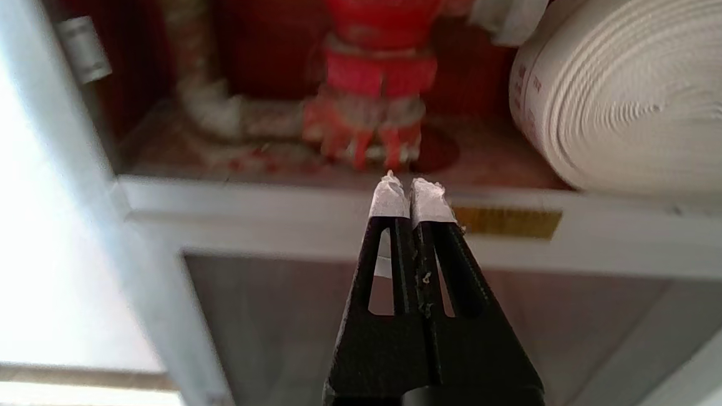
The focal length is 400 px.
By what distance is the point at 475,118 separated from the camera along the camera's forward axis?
41.8 cm

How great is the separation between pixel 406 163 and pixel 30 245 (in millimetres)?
707

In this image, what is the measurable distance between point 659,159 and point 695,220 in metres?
0.055

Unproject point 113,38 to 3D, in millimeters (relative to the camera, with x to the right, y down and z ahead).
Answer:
(-189, -125, 310)

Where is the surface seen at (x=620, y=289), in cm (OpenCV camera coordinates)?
(24.7, 8.3, 37.2)

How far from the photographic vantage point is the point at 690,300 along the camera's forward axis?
0.378 m

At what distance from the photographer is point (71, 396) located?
101.8cm

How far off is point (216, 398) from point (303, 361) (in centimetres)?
16.6

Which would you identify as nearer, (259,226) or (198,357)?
(259,226)

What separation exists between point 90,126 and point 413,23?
0.235 meters

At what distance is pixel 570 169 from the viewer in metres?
0.322

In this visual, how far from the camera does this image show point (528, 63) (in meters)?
0.323

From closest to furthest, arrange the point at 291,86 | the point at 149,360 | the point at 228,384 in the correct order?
1. the point at 291,86
2. the point at 228,384
3. the point at 149,360

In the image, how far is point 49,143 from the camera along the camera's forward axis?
0.966 feet

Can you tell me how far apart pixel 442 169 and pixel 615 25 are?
159mm

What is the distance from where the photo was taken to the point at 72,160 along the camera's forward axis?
304 millimetres

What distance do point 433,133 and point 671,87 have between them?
0.632ft

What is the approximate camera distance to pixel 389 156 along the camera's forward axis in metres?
0.325

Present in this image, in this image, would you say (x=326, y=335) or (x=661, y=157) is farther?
(x=326, y=335)

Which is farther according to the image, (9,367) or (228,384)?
(9,367)

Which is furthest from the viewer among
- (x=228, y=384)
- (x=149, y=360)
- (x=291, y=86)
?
(x=149, y=360)

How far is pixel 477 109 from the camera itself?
413 mm

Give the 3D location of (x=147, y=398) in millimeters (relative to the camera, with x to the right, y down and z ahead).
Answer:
(-536, 492, 1012)
